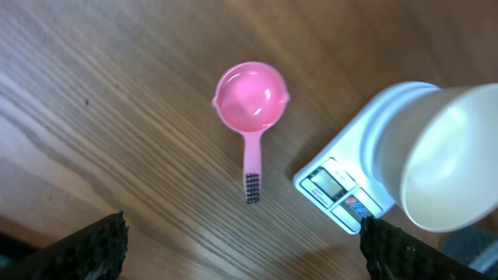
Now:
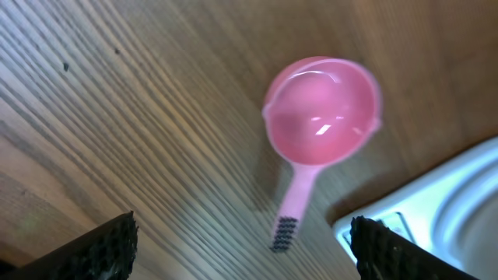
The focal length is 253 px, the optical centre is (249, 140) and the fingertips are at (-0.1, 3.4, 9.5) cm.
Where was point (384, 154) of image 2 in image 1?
[310, 119]
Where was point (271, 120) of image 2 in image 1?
[219, 107]
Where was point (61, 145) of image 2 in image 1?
[89, 156]
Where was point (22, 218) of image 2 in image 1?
[67, 216]
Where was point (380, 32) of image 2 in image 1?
[278, 41]
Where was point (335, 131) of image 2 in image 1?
[267, 107]
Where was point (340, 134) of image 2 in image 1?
[270, 108]
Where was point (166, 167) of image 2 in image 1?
[162, 158]
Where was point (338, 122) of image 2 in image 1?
[267, 101]
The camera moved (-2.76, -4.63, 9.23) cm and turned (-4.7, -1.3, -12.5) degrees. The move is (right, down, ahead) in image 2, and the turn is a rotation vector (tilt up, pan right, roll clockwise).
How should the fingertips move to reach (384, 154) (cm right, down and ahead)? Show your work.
Match in image 1: (310, 119)
Lens distortion: small
Corrected for the turn = (310, 119) rotated by (4.7, 1.3, 12.5) degrees = (322, 112)
Parallax in x = 322 - 384 = -62 px
Pixels from centre = 322 - 249 = 73 px
Depth = (focal length * move right - pixels from centre * move ahead) / parallax = (253 * (-2.76) - 73 * 9.23) / (-62) = (-698.28 - 673.79) / (-62) = -1372.07 / (-62) = 22.1 cm
Right of the camera = (x - centre x) * depth / focal length = (384 - 249) * 22.1 / 253 = 11.8 cm
Down from the camera = (y - centre y) * depth / focal length = (154 - 140) * 22.1 / 253 = 1.2 cm
From the fingertips = (right, down, depth) - fingertips = (11.8, 1.2, 22.1) - (-0.1, 3.4, 9.5) = (11.9, -2.2, 12.6) cm
Between the fingers? no
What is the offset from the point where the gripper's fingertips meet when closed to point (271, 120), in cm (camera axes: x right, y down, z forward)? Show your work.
Match in image 1: (219, 107)
Lens distortion: small
Corrected for the turn = (219, 107) rotated by (4.7, 1.3, 12.5) degrees = (235, 81)
Parallax in y = 81 - 120 = -39 px
Pixels from centre = 81 - 140 = -59 px
Depth = (focal length * move down - pixels from centre * move ahead) / parallax = (253 * (-4.63) - (-59) * 9.23) / (-39) = (-1171.39 - (-544.57)) / (-39) = -626.82 / (-39) = 16.1 cm
Right of the camera = (x - centre x) * depth / focal length = (271 - 249) * 16.1 / 253 = 1.4 cm
Down from the camera = (y - centre y) * depth / focal length = (120 - 140) * 16.1 / 253 = -1.3 cm
From the fingertips = (right, down, depth) - fingertips = (1.4, -1.3, 16.1) - (-0.1, 3.4, 9.5) = (1.5, -4.7, 6.6) cm
Between the fingers? no
